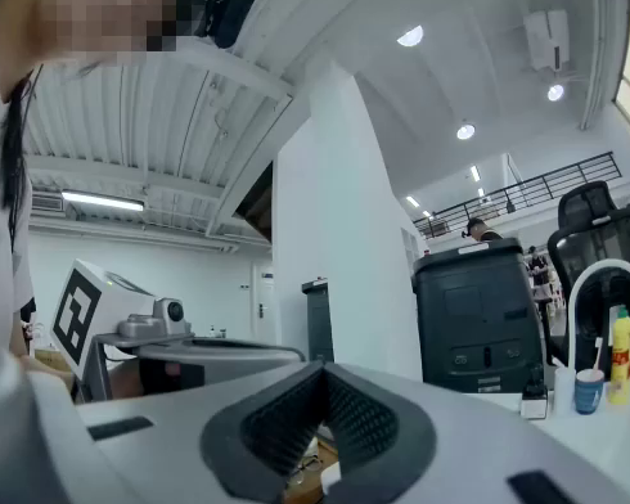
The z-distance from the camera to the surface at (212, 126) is 1.6m.
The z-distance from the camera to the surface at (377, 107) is 3.8m.
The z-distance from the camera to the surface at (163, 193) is 2.4m.
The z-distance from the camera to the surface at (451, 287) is 0.7m.
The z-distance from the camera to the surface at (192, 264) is 3.5m.
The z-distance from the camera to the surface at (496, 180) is 4.2m.
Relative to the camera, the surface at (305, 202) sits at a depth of 1.7m.
